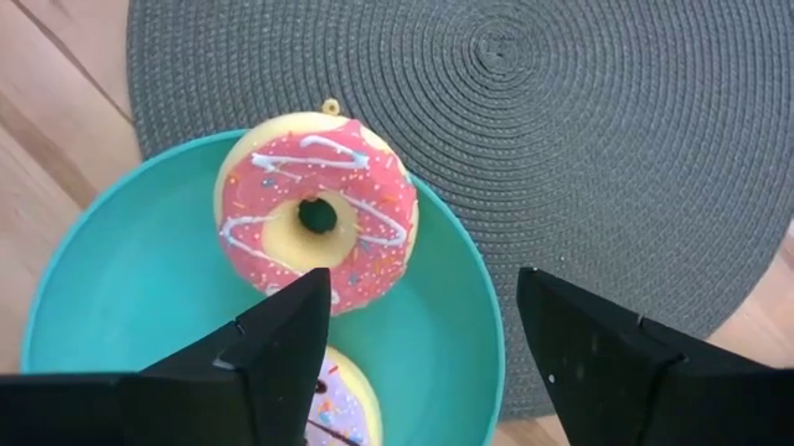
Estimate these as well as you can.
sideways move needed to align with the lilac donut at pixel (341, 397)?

0.033 m left

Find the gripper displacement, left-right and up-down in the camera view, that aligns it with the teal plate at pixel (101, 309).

0.143 m left, then 0.044 m down

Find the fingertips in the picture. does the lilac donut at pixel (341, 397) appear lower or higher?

lower

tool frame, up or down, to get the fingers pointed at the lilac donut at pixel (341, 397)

down

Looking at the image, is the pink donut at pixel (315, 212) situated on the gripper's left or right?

left

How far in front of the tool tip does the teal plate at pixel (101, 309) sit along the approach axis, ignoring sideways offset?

0.059 m

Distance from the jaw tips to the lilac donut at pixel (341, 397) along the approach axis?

0.033 m

